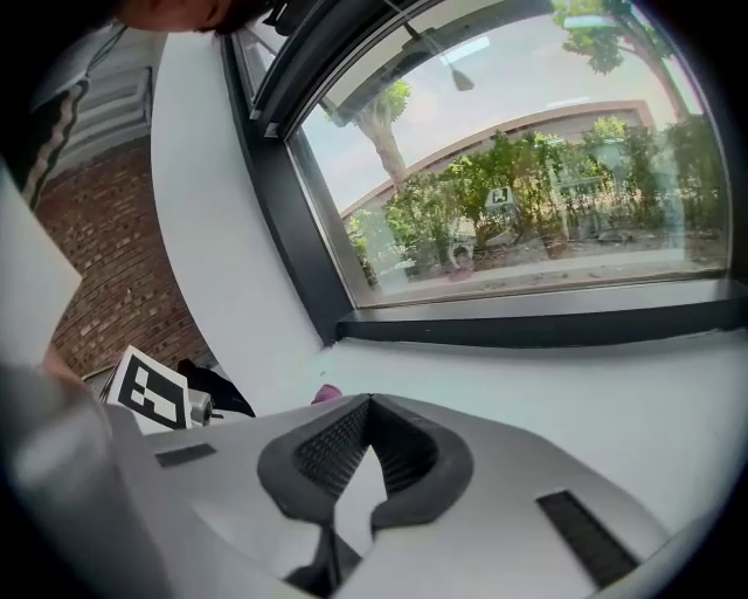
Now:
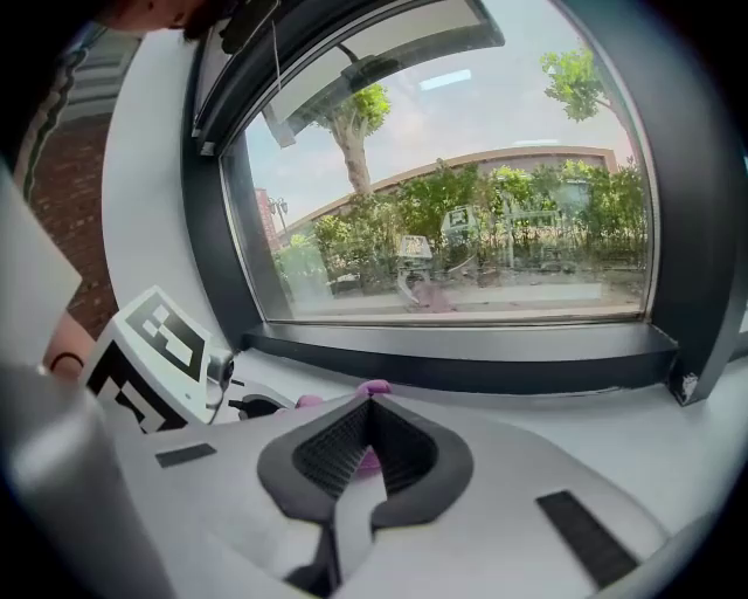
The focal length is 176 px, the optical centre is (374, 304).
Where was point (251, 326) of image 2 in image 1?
[343, 315]
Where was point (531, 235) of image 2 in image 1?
moved
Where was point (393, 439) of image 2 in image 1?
on the gripper
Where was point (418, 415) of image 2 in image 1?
on the gripper
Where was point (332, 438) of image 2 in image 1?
on the gripper
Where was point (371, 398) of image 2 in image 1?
on the gripper
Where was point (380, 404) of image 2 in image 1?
on the gripper
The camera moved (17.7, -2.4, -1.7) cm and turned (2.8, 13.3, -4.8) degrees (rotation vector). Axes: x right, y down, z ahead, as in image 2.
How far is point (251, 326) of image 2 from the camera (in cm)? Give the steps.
Same point in image 1: (343, 315)
Lens distortion: too large to triangulate
Depth ≈ 48.1 cm
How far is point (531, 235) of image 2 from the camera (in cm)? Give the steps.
Same point in image 1: it moved, so can't triangulate
Depth ≈ 17.1 cm
